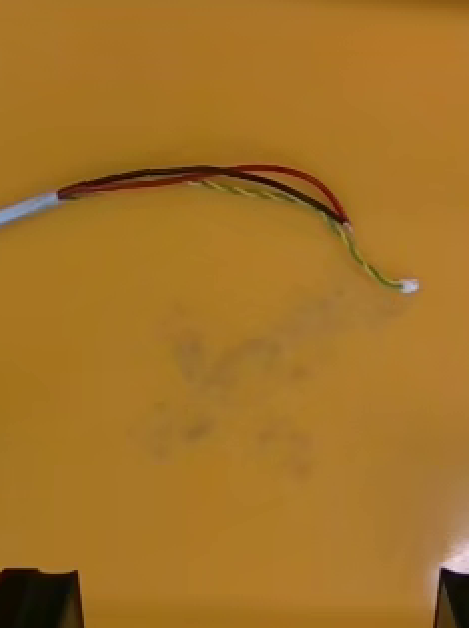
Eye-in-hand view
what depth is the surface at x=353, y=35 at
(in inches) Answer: 9.2 inches
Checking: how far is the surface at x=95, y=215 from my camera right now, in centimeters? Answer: 24.9 centimeters
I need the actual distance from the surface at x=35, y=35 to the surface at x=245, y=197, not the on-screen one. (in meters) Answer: 0.081 meters
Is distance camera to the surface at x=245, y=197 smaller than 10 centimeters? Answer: No
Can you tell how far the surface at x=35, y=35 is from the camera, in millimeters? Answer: 230 millimeters
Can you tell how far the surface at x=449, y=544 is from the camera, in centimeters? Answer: 29.5 centimeters
